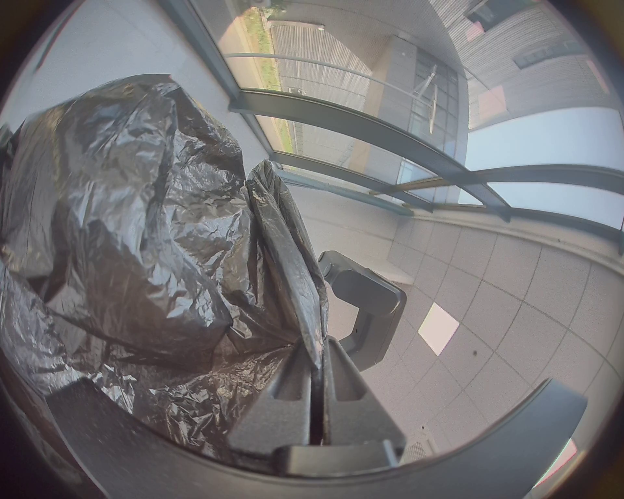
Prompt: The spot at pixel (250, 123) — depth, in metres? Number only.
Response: 1.384

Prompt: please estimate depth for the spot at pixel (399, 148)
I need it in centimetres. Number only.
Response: 100.7

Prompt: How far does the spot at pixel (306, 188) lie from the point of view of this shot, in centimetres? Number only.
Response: 345.4

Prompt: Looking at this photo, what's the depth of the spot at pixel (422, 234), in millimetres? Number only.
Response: 2958

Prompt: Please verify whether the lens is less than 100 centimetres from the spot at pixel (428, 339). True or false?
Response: false

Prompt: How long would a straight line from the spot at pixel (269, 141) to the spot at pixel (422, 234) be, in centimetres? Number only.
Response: 309.6

